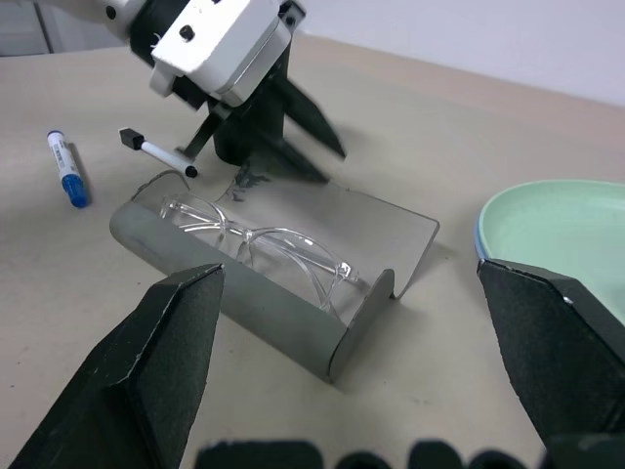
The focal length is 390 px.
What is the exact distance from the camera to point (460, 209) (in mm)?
282

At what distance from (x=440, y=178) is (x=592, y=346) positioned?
0.271 metres

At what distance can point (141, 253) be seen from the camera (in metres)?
0.216

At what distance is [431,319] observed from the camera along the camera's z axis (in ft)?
0.649

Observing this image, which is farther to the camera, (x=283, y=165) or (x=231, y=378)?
(x=283, y=165)

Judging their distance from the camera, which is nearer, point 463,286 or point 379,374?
point 379,374

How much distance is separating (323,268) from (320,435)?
0.287 ft

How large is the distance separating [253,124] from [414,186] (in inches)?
5.59

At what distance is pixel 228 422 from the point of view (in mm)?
152

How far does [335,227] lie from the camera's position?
23.9 centimetres

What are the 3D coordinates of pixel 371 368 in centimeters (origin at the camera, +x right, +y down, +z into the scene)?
(2.9, 6.1, 17.2)

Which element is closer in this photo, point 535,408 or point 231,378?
point 535,408

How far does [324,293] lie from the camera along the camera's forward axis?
0.199m

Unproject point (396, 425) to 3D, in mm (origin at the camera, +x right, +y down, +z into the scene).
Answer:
(36, 77, 153)

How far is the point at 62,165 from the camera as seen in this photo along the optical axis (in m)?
0.284

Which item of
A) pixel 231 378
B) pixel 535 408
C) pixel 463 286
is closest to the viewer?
pixel 535 408

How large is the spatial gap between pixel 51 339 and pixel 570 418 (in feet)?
0.663

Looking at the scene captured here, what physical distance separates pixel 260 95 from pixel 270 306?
12.3 cm

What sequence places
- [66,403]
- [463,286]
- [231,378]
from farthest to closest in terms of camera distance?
1. [463,286]
2. [231,378]
3. [66,403]

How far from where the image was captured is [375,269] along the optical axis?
0.707ft

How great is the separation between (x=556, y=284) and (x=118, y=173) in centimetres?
30.7

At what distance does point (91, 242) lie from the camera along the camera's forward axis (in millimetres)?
238

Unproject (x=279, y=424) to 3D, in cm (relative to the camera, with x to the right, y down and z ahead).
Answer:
(-1.1, 7.6, 15.3)
